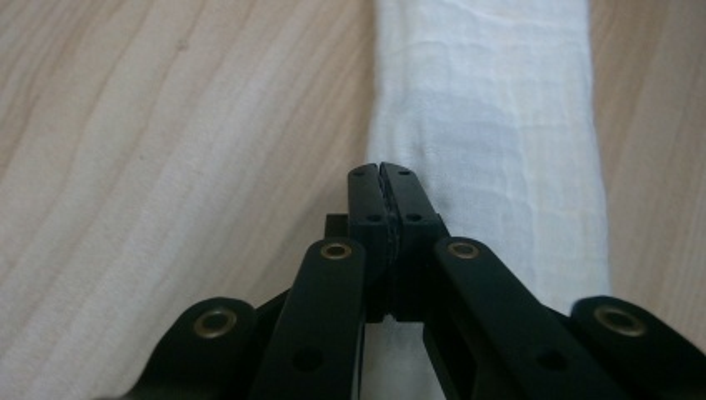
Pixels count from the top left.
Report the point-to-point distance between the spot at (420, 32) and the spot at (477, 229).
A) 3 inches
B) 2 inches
A)
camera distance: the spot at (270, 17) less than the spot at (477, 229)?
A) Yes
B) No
B)
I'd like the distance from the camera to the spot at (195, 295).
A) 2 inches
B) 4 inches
B)
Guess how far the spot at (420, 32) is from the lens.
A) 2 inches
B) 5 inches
B)
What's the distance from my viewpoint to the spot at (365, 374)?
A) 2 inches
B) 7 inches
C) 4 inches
C)
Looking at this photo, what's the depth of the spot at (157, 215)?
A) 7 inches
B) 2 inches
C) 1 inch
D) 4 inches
D)
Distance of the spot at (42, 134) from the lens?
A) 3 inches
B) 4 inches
B)
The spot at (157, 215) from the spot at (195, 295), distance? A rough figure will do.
1 inch
